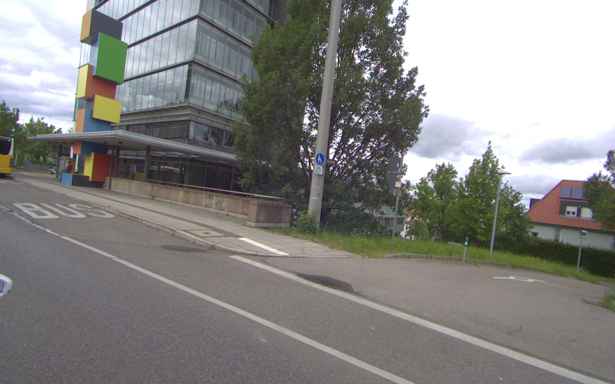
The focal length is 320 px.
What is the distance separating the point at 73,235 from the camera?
7.45 meters

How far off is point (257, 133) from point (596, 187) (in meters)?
32.2

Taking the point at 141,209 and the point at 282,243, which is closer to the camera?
the point at 282,243

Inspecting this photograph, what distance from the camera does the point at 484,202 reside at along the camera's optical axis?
75.9ft

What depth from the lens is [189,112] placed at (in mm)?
24370

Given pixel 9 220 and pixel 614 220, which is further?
pixel 614 220

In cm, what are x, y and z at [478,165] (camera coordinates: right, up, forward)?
(1292, 253, 2403)

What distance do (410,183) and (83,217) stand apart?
13.3 m

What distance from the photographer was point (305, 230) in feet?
36.3

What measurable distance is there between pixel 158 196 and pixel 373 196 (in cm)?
1277

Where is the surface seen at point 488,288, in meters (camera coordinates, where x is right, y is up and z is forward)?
(4.33, -2.02, 7.59)

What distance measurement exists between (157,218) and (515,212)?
3068cm

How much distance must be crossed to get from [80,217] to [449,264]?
1210 centimetres

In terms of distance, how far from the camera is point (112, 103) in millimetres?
23579

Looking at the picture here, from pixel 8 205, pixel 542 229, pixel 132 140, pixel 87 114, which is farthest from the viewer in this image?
pixel 542 229

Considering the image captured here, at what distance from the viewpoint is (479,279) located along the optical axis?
8.43 metres

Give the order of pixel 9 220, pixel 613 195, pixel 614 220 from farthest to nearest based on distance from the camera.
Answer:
1. pixel 613 195
2. pixel 614 220
3. pixel 9 220

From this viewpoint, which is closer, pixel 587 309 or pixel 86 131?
pixel 587 309

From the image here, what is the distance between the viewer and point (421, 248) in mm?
11211

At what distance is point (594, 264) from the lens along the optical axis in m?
37.2

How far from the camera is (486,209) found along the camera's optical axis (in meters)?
23.3

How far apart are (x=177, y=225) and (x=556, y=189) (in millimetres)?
52923

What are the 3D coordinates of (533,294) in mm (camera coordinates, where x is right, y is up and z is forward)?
(5460, -2192, 7678)
